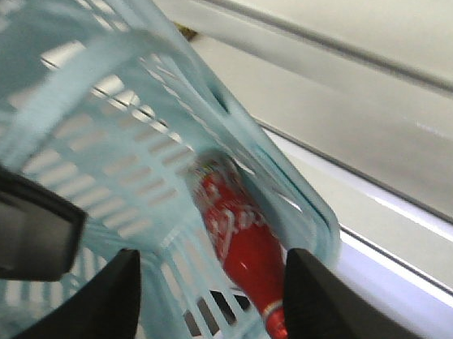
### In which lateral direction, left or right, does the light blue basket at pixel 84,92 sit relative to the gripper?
left

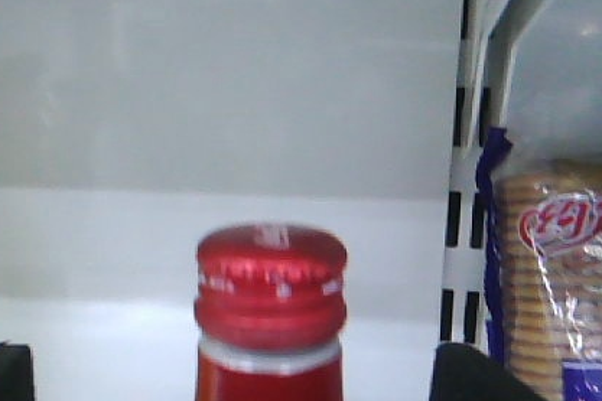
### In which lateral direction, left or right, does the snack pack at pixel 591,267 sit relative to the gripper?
right

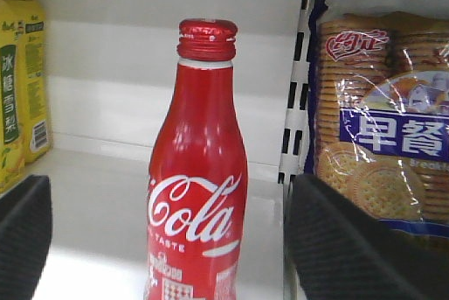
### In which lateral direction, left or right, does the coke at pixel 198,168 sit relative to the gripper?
right

